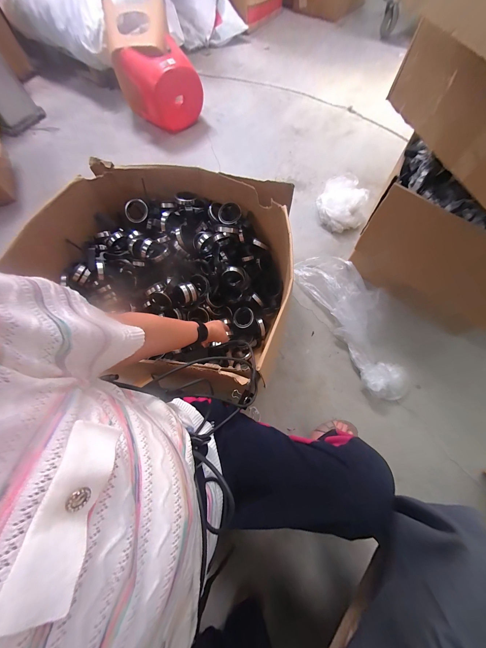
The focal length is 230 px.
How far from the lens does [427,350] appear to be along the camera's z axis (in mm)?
742

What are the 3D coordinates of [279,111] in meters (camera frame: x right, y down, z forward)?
(0.217, -1.287, 1.347)

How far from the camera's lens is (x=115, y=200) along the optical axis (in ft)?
2.36

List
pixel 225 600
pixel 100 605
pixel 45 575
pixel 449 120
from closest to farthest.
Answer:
pixel 45 575, pixel 100 605, pixel 449 120, pixel 225 600

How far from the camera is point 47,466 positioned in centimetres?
12.9

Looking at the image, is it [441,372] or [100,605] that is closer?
[100,605]

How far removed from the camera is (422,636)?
0.735 feet

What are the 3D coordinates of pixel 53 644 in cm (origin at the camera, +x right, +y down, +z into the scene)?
(-9.4, 15.8, 11.8)

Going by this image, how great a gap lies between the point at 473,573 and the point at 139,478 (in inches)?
13.09

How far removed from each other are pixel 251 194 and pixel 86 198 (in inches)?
19.99

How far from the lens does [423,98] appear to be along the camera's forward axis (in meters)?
0.52

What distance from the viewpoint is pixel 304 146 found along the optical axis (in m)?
1.22

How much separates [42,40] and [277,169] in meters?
1.52

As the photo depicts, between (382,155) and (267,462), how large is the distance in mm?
1511

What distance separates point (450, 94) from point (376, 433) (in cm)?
83.6

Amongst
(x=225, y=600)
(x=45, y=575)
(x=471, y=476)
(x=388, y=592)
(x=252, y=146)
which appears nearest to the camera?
(x=45, y=575)

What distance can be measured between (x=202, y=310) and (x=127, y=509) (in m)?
0.61

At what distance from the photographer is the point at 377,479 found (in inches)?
12.16

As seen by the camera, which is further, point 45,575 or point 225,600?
point 225,600

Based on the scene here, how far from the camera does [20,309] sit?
0.14 metres

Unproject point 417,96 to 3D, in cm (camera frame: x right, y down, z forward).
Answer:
(41.8, -54.6, 53.3)

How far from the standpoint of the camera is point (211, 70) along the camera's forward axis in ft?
5.62
